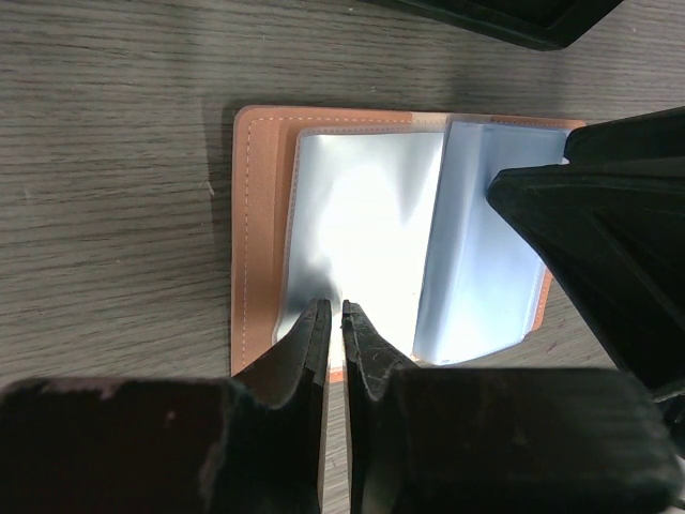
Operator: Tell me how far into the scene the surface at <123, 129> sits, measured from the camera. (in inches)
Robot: approximately 4.2 inches
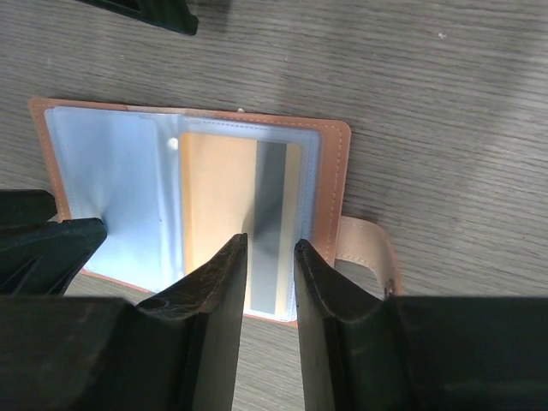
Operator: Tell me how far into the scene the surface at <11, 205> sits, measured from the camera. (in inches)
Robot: approximately 6.6 inches
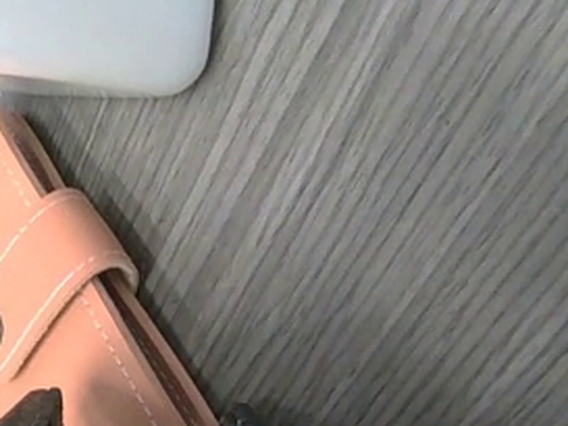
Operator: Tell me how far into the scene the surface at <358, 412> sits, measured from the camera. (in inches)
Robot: approximately 5.3 inches
